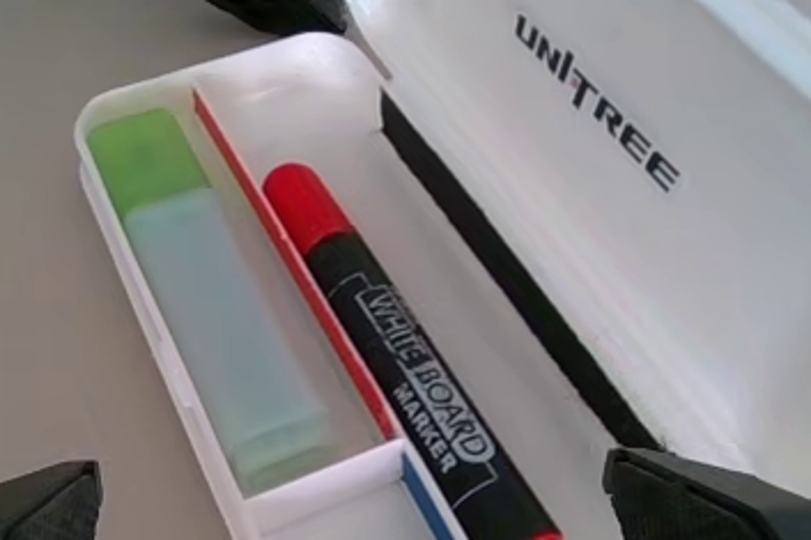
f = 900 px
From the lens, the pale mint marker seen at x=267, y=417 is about twenty centimetres away.
